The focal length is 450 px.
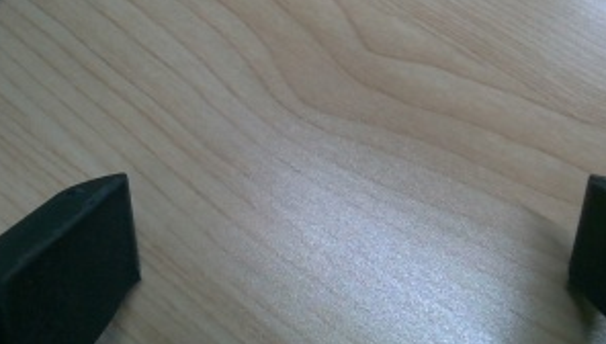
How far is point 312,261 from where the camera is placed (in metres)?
0.10

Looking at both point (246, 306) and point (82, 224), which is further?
point (246, 306)

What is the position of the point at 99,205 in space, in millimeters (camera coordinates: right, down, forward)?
(-34, 6, 75)

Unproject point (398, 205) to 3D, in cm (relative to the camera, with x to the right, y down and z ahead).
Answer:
(2.3, 0.8, 10.7)

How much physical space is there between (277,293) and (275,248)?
10 mm

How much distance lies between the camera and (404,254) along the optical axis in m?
0.10

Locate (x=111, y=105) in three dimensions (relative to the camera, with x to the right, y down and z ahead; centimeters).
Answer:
(-5.1, -1.8, 12.0)

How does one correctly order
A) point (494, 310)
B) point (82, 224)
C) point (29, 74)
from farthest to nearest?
point (29, 74) → point (494, 310) → point (82, 224)

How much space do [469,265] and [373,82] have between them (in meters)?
0.05

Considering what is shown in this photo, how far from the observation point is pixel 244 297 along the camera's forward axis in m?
0.10

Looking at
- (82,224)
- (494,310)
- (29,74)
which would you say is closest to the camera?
(82,224)

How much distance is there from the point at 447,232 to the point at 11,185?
0.11 m

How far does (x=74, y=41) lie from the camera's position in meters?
0.13

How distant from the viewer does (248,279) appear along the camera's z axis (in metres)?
0.10

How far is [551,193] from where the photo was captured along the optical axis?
0.11m

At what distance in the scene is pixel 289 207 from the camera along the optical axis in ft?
0.35

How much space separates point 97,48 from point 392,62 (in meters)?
0.09

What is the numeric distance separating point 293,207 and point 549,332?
6.3 centimetres

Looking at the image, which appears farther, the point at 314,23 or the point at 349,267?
the point at 314,23

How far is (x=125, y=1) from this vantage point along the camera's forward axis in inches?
5.36

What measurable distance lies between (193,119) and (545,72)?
9.8 cm

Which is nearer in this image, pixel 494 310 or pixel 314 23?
pixel 494 310

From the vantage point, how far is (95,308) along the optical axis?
0.07 meters
